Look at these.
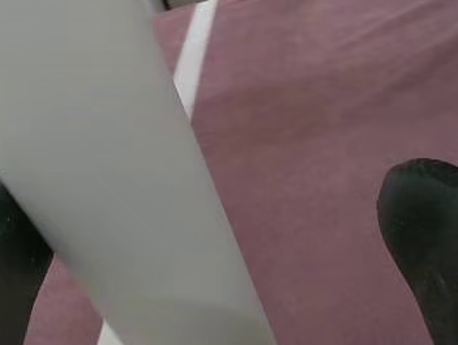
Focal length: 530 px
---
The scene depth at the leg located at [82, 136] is 3 in.
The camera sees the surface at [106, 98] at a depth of 3 in.
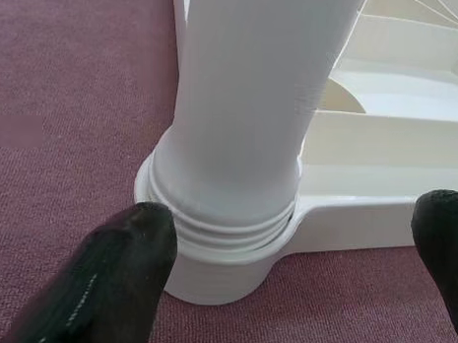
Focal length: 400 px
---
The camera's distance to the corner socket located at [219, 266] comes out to 5 in.
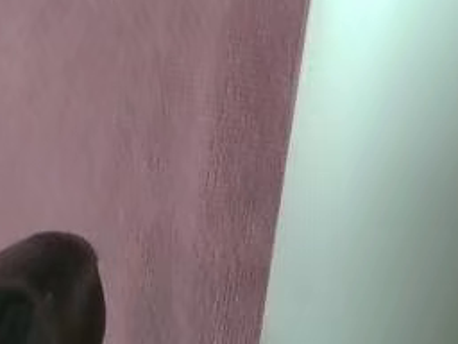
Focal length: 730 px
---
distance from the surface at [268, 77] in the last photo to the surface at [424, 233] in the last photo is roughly 2 in
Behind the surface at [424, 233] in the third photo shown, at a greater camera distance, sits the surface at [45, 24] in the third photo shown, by 3 in.
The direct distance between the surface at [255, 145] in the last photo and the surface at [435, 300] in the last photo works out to 2 in.
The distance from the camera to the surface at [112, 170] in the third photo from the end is 3 in.
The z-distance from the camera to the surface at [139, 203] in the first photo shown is 3 in.
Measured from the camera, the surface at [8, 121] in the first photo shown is 3 in away.
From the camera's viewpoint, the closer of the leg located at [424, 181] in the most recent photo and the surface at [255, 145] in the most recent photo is the leg located at [424, 181] in the most recent photo.
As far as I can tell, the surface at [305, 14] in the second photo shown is 3 in from the camera.
